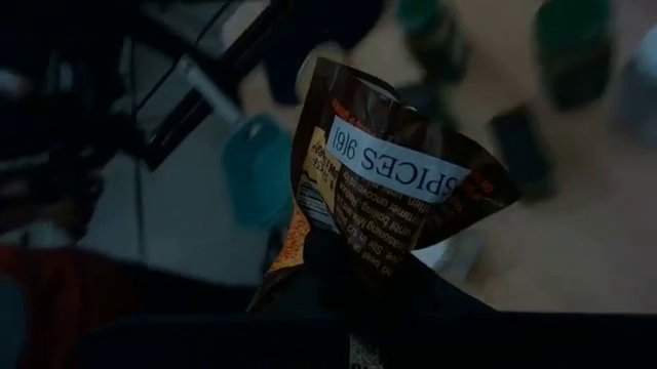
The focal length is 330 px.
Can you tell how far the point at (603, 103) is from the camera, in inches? around 11.4 in
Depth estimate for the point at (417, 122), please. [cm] around 7.2 cm
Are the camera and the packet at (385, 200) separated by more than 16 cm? no
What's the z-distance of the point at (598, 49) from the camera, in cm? around 22.9 cm
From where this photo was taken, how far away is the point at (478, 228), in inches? around 12.7 in
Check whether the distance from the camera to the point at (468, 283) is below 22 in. yes
